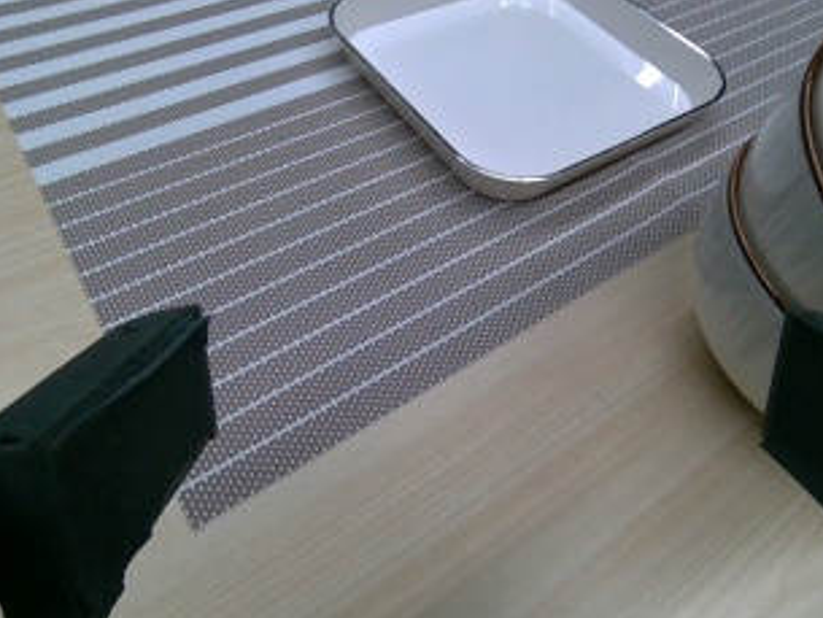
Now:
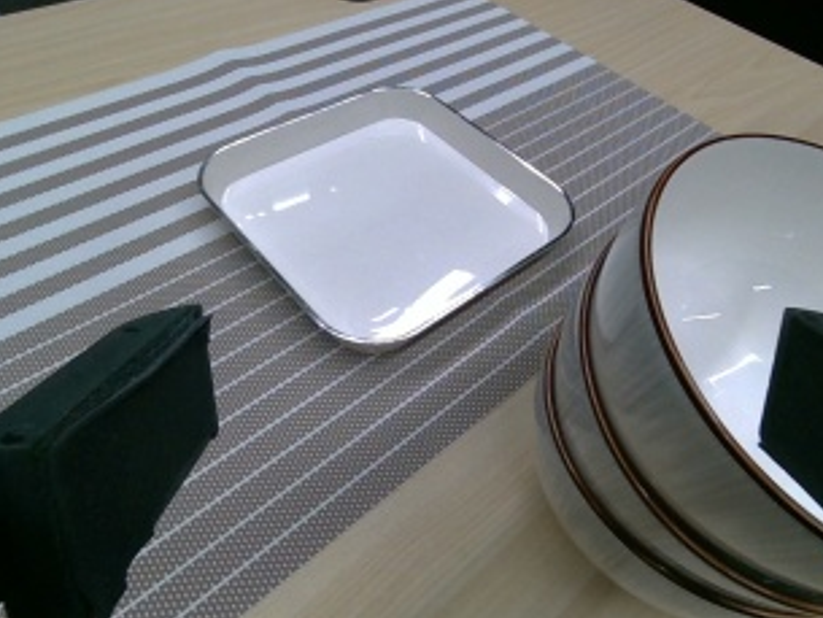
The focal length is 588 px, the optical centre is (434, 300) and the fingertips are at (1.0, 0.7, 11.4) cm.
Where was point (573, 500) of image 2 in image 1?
[742, 332]
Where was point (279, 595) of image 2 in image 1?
[390, 421]
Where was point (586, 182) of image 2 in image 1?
[735, 61]
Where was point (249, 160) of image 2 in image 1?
[381, 10]
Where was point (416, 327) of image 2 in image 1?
[554, 174]
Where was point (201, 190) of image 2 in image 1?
[333, 32]
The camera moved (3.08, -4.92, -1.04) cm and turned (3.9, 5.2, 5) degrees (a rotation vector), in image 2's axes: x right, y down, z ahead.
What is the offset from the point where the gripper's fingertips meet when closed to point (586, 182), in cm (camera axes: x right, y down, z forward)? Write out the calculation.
Same point in image 1: (735, 61)
Lens distortion: small
Without the rotation = (735, 61) rotated by (-3.9, -5.2, -5) degrees = (645, 93)
Parallax in y = 93 - 182 = -89 px
Pixels from centre = 93 - 300 = -207 px
Depth = (focal length · move down - pixels from centre · move ahead) / parallax = (588 · (-4.92) - (-207) · (-1.04)) / (-89) = (-2892.96 - 215.28) / (-89) = -3108.24 / (-89) = 34.9 cm
Right of the camera = (x - centre x) · depth / focal length = (586 - 434) · 34.9 / 588 = 9.0 cm
Down from the camera = (y - centre y) · depth / focal length = (182 - 300) · 34.9 / 588 = -7.0 cm
Offset = (right, down, depth) - fingertips = (9.0, -7.0, 34.9) - (1.0, 0.7, 11.4) = (8.0, -7.7, 23.5) cm
Between the fingers? no
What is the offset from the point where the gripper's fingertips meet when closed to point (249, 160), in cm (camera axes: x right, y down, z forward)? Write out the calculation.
Same point in image 1: (381, 10)
Lens distortion: small
Without the rotation = (381, 10) rotated by (-3.9, -5.2, -5) degrees = (306, 62)
Parallax in y = 62 - 160 = -98 px
Pixels from centre = 62 - 300 = -238 px
Depth = (focal length · move down - pixels from centre · move ahead) / parallax = (588 · (-4.92) - (-238) · (-1.04)) / (-98) = (-2892.96 - 247.52) / (-98) = -3140.48 / (-98) = 32.0 cm
Right of the camera = (x - centre x) · depth / focal length = (249 - 434) · 32.0 / 588 = -10.1 cm
Down from the camera = (y - centre y) · depth / focal length = (160 - 300) · 32.0 / 588 = -7.6 cm
Offset = (right, down, depth) - fingertips = (-10.1, -7.6, 32.0) - (1.0, 0.7, 11.4) = (-11.1, -8.3, 20.6) cm
Between the fingers? no
